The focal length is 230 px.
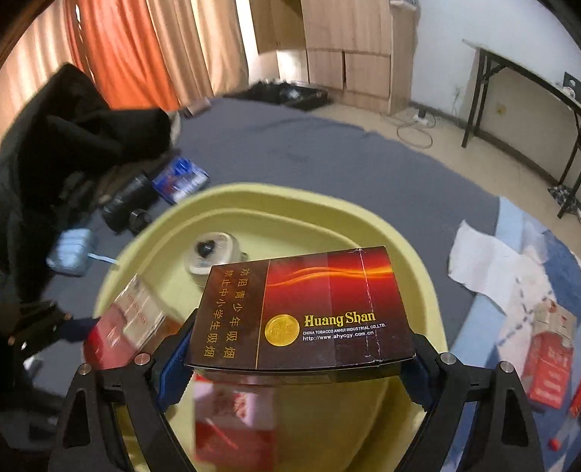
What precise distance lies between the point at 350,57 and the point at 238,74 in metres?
0.969

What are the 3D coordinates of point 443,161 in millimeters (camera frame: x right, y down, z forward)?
(875, -441, 1072)

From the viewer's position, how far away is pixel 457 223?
0.730 ft

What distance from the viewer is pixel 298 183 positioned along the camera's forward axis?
0.972ft

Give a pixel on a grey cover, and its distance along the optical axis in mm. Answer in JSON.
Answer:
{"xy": [329, 159], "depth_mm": 320}

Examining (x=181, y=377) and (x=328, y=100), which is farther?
(x=328, y=100)

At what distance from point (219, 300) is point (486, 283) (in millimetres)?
236

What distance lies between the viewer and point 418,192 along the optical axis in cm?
26.3

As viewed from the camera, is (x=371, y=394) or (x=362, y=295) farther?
(x=371, y=394)

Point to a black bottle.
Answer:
[127, 200]

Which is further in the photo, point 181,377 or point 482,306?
point 482,306

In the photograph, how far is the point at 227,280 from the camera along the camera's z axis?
0.344 ft

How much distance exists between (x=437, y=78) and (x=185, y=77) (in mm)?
2012

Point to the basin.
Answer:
(415, 260)

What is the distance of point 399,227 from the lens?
0.234m

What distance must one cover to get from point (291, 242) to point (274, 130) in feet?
0.891

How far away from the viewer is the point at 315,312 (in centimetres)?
8.4

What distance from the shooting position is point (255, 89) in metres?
1.649

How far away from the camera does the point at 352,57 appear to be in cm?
125.1

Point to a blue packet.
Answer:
[180,178]

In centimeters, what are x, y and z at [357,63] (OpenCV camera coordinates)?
(46.6, -124.0, 126.8)
